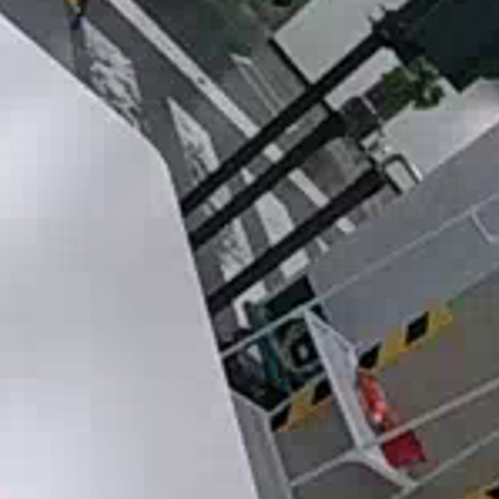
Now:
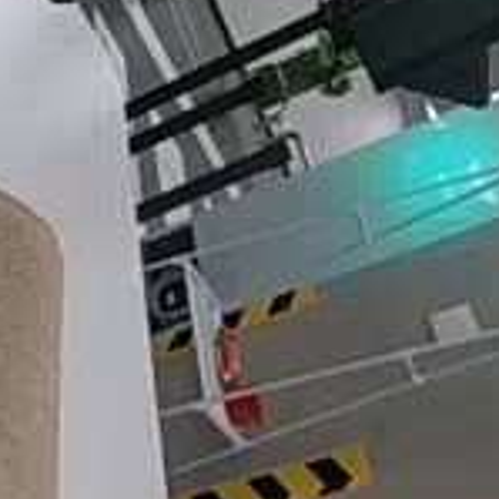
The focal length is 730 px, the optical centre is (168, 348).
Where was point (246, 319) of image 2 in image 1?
[384, 354]
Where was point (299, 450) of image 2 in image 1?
[475, 479]
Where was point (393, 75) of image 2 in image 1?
[467, 71]
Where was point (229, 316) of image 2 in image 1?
[366, 355]
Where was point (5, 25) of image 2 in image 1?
[18, 142]
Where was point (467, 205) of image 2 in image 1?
out of view
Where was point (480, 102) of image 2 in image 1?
out of view
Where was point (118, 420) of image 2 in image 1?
out of view
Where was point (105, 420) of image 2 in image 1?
out of view
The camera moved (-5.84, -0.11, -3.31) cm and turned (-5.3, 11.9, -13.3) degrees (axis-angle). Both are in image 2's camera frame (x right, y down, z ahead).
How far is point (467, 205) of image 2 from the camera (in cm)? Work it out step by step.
In image 1: out of view, so can't triangulate
Depth by eye ≈ 235.9 cm
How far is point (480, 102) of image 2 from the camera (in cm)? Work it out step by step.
In image 1: out of view, so can't triangulate
Depth by eye ≈ 209.7 cm
